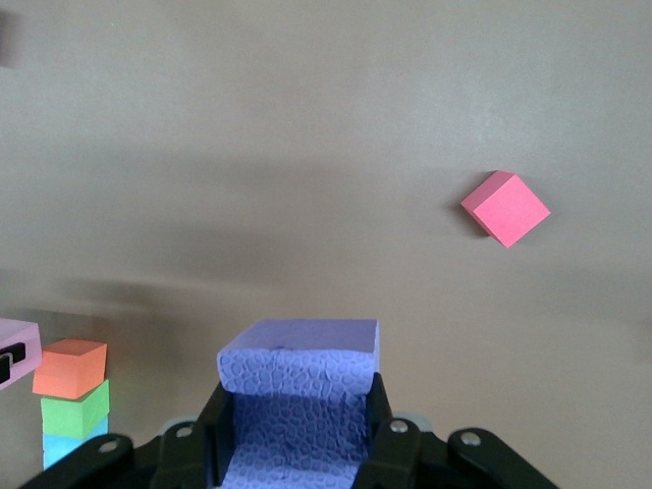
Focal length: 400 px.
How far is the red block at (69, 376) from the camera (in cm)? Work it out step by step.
Physical size ≈ 8.2 cm
Endpoints: (66, 398), (75, 339)
Size in pixels = √((75 − 66)² + (398 − 339)²) = 60 px
Distance from the camera = focal length × physical size ÷ size in pixels = 400 × 8.2 ÷ 60 = 54.7 cm
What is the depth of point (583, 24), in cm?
43.1
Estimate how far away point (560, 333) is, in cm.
51.8
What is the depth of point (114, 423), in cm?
61.3
